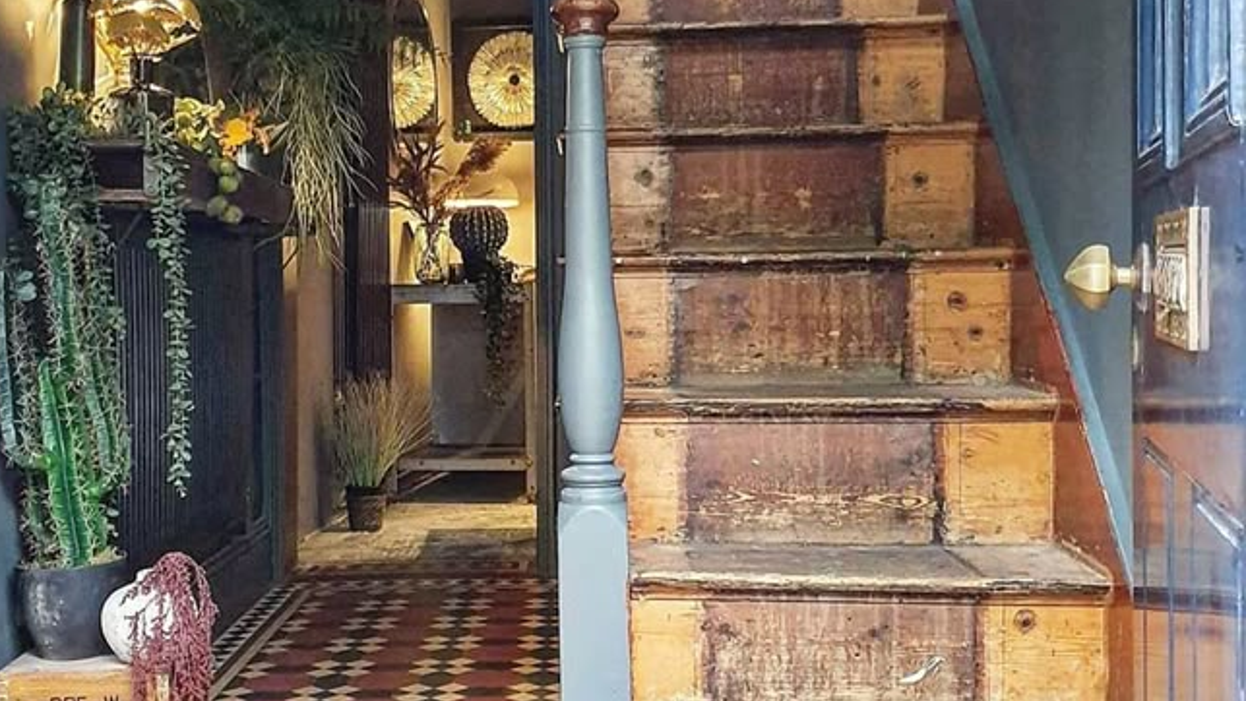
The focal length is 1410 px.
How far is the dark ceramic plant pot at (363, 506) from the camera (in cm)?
591.0
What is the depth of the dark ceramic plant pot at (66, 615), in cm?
262.3
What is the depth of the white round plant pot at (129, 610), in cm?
255.7
